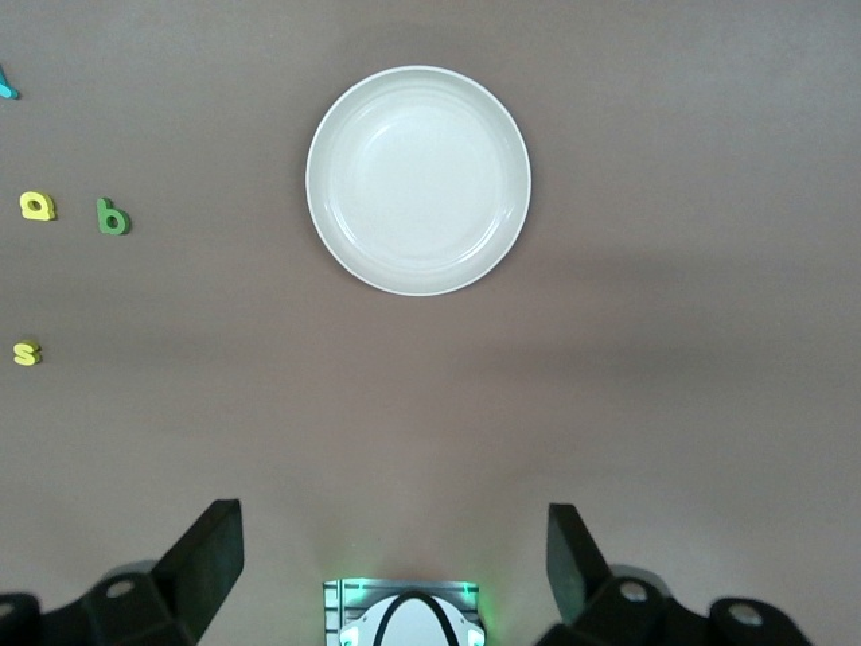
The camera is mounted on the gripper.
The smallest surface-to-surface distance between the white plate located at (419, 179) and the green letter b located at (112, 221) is 17 centimeters.
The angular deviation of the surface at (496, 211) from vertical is 69°.
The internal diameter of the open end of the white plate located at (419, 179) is 19 centimeters.
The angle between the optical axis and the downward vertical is 20°.
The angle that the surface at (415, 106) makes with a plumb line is 81°.
